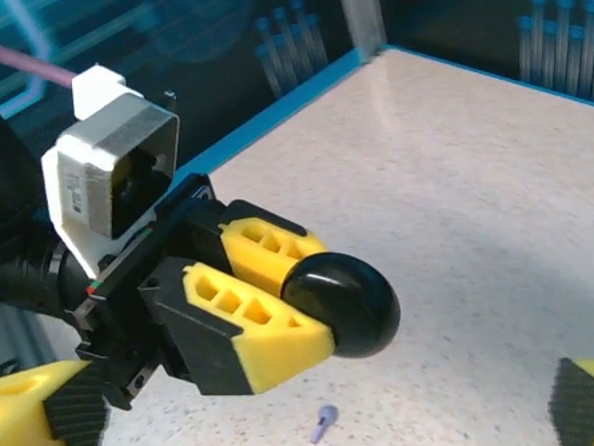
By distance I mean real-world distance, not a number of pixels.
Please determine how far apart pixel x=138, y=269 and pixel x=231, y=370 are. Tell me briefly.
I'd say 57 mm.
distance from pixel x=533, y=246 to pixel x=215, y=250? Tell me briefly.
The distance is about 416 mm.
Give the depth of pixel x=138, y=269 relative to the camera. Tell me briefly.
Maybe 222 mm.
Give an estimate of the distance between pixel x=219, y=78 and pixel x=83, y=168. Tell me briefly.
They're about 699 mm apart.
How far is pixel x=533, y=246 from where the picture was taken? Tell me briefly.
Maybe 541 mm.
